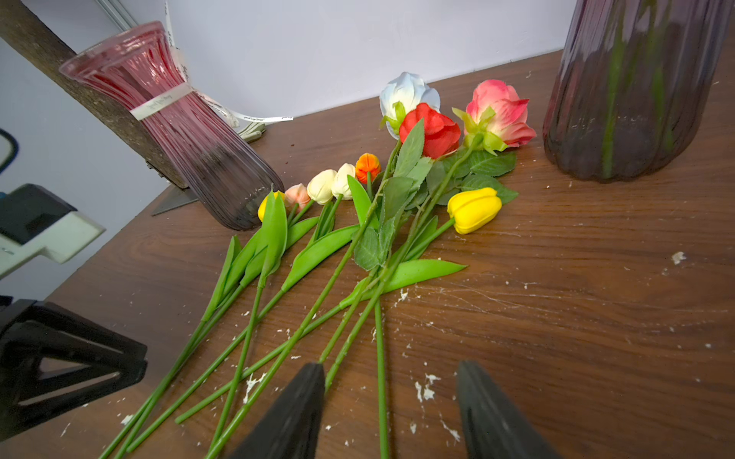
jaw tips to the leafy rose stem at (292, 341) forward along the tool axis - 0.094 m
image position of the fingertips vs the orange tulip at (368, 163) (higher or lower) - lower
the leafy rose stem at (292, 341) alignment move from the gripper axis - left 0.075 m, then down 0.090 m
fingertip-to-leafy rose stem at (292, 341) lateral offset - left 0.075 m
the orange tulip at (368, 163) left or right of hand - left
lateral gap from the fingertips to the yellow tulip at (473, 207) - right 0.080 m
